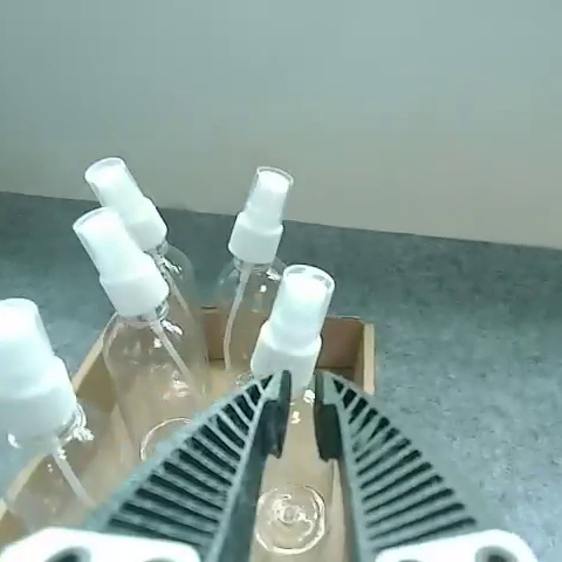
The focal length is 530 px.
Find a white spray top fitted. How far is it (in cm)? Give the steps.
Pixel: (32, 391)
Endpoints: (1, 300), (46, 436)
Span in pixels = √((46 - 1)² + (436 - 300)²) = 143 px
True span ≈ 4.7 cm
Distance = focal length · true span / span in pixels = 530 · 4.7 / 143 = 17.4 cm
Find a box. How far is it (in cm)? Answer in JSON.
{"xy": [345, 356], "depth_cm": 32.9}
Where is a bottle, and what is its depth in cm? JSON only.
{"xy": [156, 365], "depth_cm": 23.2}
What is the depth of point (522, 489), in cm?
27.7
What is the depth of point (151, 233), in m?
0.248
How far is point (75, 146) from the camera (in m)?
0.462
